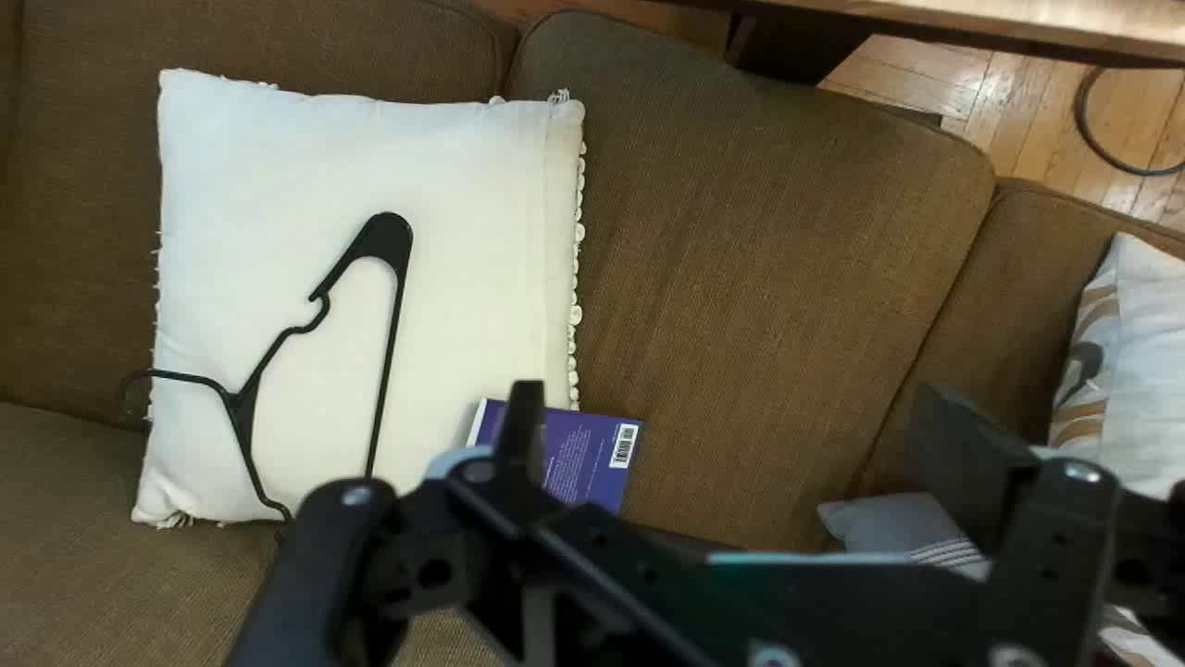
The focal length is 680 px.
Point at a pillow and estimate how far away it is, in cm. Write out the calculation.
Position in the image: (480, 250)
Endpoints: (157, 297), (578, 324)
Apparent size = √((578 - 157)² + (324 - 297)²) = 422 px
Actual size ≈ 40.5 cm
Depth = focal length × actual size / apparent size = 680 × 40.5 / 422 = 65.3 cm
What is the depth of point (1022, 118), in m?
1.138
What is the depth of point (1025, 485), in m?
0.121
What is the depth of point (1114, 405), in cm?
63.1
